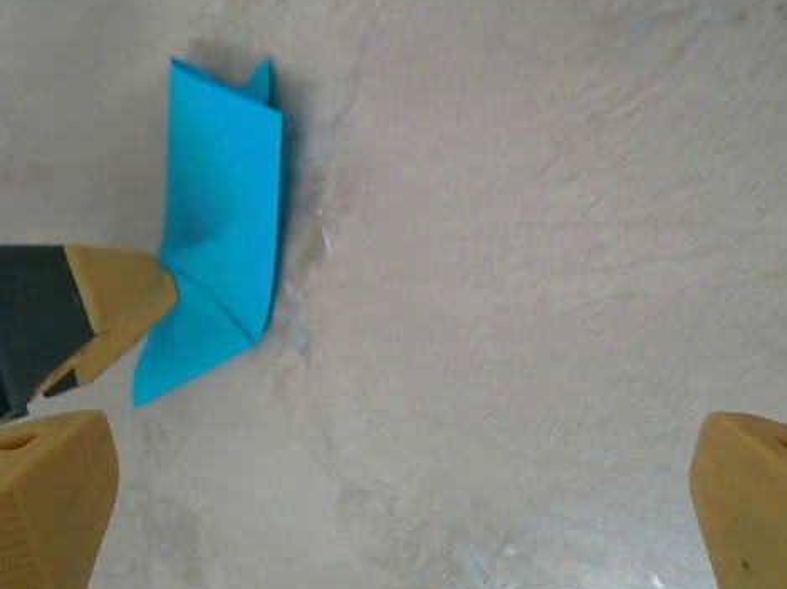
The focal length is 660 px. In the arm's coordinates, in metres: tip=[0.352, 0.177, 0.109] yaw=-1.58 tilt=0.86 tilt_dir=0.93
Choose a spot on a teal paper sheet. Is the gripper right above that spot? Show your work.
Teal paper sheet: at (225, 208)
Spot straight below the gripper: (671, 339)
Offset right in the image ≈ -0.185 m
Offset up in the image ≈ 0.030 m
Image right, in the arm's axes = (cos(yaw), sin(yaw)) = (cos(-1.58), sin(-1.58)) = (-0.009, -1.000)
Image up, in the arm's axes = (-sin(yaw), cos(yaw)) = (1.000, -0.009)
Move = offset right · image right + offset up · image up = -0.185 · (-0.009, -1.000) + 0.030 · (1.000, -0.009) = (0.032, 0.185) m
Goal = tip + move = (0.352, 0.177) + (0.032, 0.185) = (0.384, 0.362) m
Distance to move = √(0.032² + 0.185²) = 0.188 m
Lined up (within 0.02 m)? 0.188 ≥ 0.02, so no
